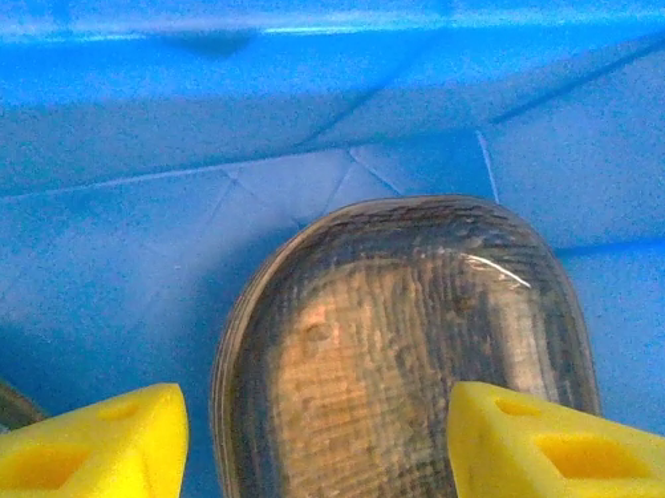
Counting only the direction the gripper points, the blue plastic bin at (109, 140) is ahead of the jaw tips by 2 in.
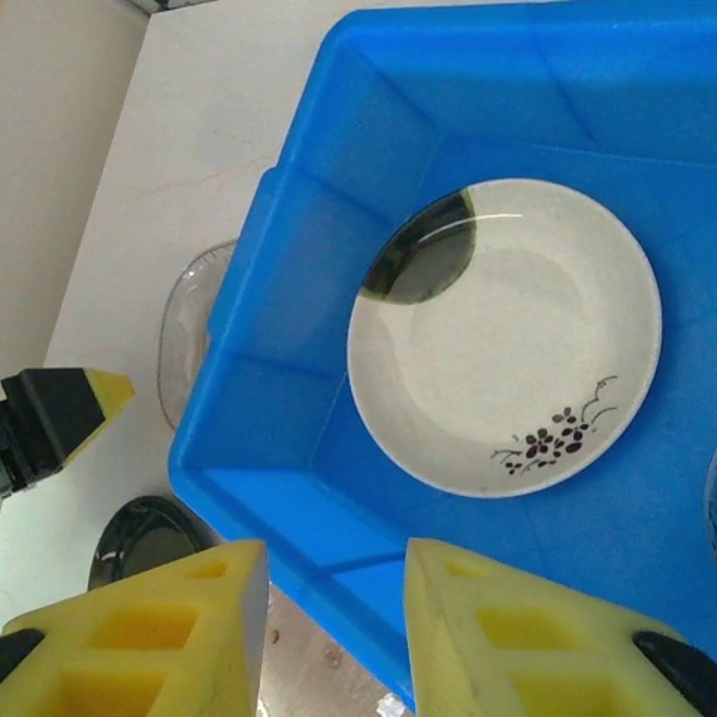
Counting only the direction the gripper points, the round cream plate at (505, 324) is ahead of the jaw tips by 8 in.
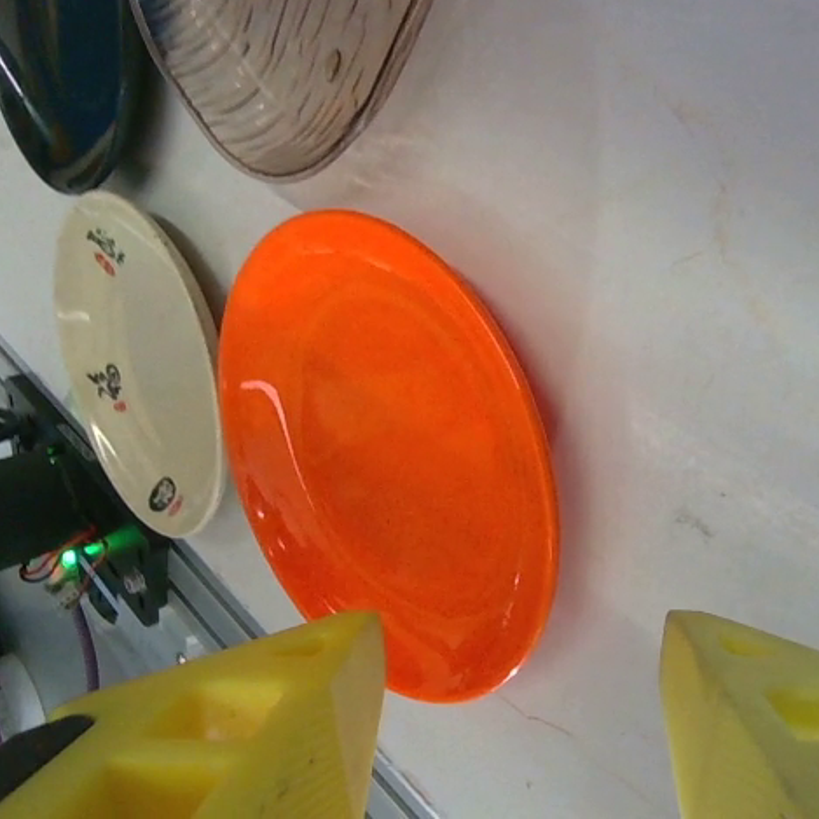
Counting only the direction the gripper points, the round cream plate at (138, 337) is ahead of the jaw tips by 9 in.
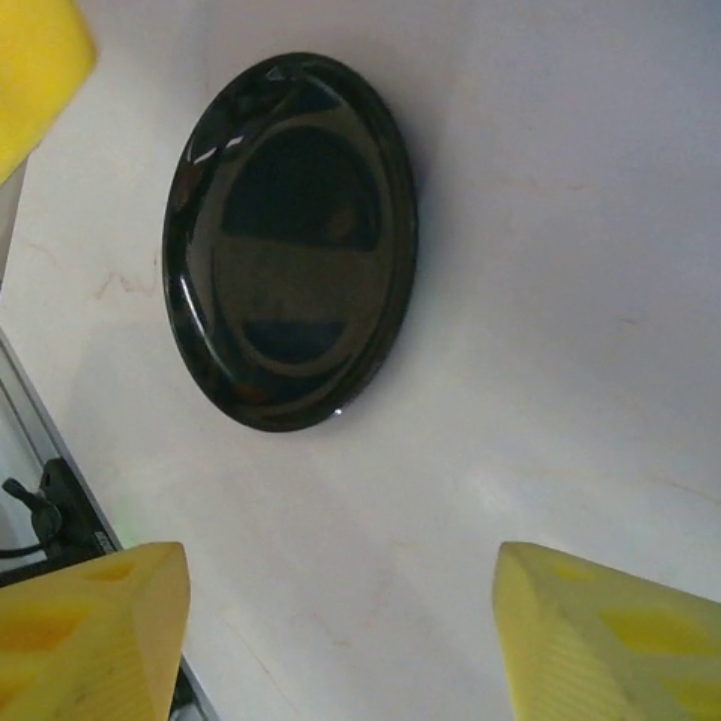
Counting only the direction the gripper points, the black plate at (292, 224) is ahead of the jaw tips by 7 in.
